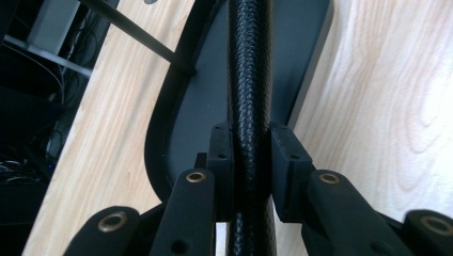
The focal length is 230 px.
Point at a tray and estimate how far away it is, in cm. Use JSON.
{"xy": [194, 107], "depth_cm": 27.8}
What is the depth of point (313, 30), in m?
0.229
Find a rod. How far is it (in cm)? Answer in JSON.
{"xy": [248, 80], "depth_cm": 10.1}
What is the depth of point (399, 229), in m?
0.061
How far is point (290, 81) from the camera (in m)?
0.229
